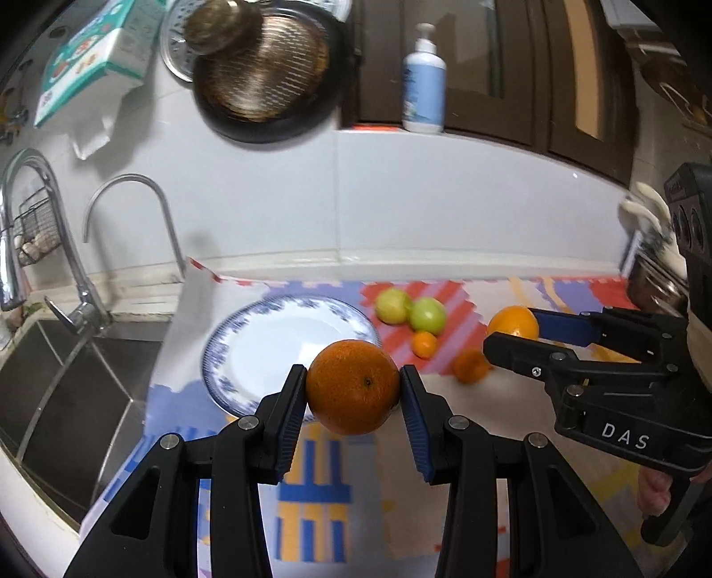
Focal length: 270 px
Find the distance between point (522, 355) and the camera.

0.121m

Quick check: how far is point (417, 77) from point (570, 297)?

0.481m

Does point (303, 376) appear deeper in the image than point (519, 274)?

nope

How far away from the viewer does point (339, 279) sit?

0.442m

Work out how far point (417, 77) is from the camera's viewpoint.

0.281m

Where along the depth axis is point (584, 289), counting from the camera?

0.435m

